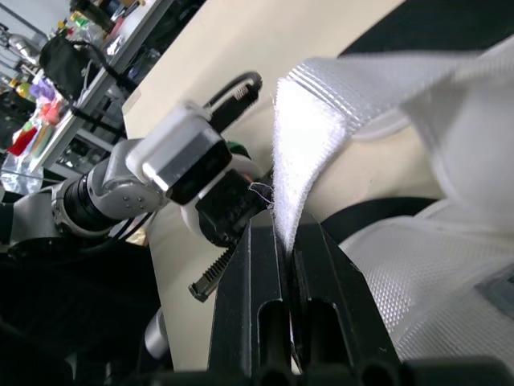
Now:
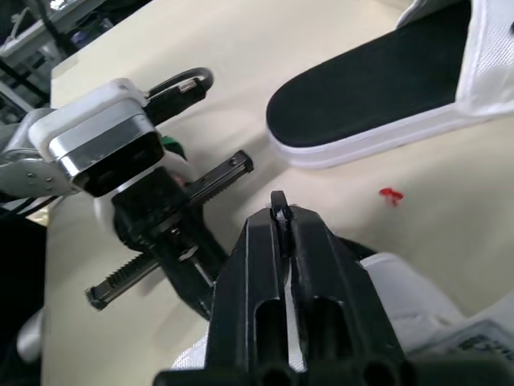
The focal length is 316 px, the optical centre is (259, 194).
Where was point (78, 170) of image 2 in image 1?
[168, 185]
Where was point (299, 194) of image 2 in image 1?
[368, 165]
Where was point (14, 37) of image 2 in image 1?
[86, 88]
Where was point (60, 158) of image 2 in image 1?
[153, 178]
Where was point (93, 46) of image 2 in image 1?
[149, 77]
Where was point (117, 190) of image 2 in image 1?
[198, 197]
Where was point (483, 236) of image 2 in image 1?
out of view
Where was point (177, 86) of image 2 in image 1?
[232, 95]
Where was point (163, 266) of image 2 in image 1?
hidden
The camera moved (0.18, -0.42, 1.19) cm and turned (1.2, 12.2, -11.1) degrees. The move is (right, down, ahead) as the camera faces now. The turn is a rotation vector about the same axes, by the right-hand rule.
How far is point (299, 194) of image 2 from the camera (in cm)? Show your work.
Match in image 1: (368, 165)
Lens distortion: small
With the camera's turn undone = (368, 165) rotated by (-1.2, -12.2, 11.1) degrees = (300, 187)
Shift in y = 187 - 194 = -7 px, too small to triangulate
Depth ≈ 19.9 cm
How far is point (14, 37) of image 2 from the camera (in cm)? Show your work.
Match in image 1: (86, 88)
Lens distortion: small
With the camera's turn undone = (86, 88) rotated by (-1.2, -12.2, 11.1) degrees = (16, 37)
Shift in x = 16 - 14 = 2 px, too small to triangulate
Depth ≈ 104.0 cm
